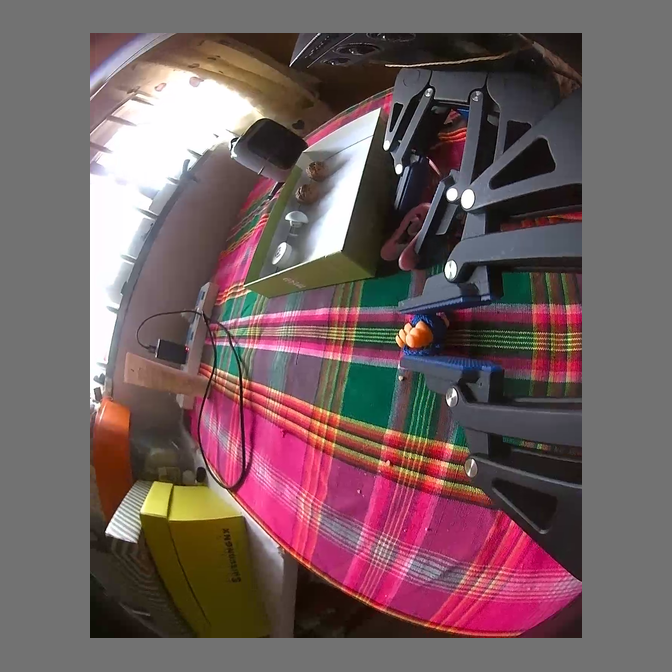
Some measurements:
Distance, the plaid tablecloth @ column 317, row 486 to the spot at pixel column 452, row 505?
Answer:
approx. 0.097 m
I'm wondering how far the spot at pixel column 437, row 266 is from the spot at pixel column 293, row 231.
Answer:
approx. 0.195 m
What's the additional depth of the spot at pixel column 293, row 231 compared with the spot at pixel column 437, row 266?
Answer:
approx. 0.126 m
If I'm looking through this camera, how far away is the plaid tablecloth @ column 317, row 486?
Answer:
approx. 0.145 m
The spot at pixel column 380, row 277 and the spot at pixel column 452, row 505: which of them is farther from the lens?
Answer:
the spot at pixel column 380, row 277
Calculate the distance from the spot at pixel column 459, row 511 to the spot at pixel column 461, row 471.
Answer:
approx. 0.024 m
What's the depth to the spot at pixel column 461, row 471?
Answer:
approx. 0.094 m
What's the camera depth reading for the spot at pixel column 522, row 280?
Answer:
approx. 0.098 m
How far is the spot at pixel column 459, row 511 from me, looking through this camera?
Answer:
approx. 0.085 m
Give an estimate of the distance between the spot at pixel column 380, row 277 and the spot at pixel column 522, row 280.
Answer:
approx. 0.095 m
